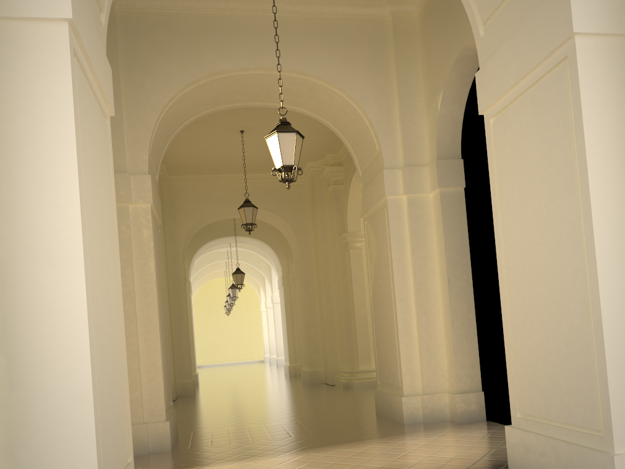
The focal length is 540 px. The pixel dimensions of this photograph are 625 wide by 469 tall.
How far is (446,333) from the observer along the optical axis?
8.24 meters

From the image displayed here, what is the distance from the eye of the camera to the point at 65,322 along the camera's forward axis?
10.8 ft

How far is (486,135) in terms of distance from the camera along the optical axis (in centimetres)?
565

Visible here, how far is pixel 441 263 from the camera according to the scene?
27.6 feet

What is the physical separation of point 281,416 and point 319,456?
373cm

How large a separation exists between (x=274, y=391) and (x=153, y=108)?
930cm

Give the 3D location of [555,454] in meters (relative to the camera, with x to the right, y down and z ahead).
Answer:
(2.07, 1.86, 4.36)

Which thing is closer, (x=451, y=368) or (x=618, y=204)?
(x=618, y=204)

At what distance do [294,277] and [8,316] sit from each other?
59.3ft

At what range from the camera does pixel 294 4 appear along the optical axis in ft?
29.3

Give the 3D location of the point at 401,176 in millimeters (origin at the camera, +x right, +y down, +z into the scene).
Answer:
(1399, -890, 8767)

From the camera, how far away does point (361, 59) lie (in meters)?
9.08

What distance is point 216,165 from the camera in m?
16.0

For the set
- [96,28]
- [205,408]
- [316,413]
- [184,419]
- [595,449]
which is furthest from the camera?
[205,408]

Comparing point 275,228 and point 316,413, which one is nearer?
point 316,413

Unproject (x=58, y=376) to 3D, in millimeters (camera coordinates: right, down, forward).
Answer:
(-1564, 868, 3218)

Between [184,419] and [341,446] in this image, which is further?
[184,419]

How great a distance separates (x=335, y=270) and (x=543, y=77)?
36.9 feet

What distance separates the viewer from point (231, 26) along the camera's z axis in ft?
28.8

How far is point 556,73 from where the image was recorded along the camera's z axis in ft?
15.0

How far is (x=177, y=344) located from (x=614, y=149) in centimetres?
1371

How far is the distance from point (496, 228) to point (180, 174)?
12587 millimetres

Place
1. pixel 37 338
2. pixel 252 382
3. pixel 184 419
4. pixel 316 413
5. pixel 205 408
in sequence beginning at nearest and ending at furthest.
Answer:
pixel 37 338 → pixel 316 413 → pixel 184 419 → pixel 205 408 → pixel 252 382
